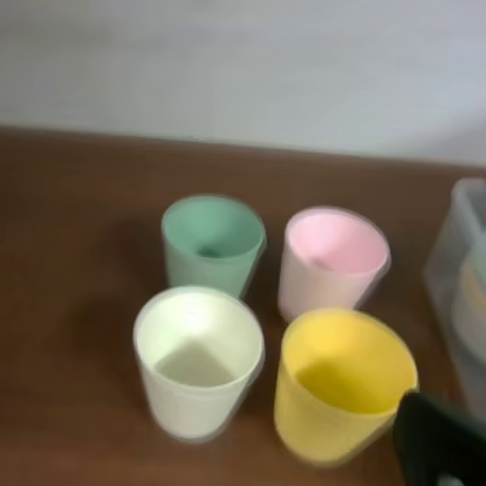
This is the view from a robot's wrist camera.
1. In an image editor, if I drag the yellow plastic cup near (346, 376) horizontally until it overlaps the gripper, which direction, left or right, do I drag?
left
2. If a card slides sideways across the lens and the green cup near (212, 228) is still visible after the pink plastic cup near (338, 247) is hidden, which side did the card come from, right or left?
right
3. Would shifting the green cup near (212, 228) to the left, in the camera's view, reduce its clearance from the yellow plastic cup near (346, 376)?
no
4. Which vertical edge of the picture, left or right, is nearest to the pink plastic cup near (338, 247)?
right
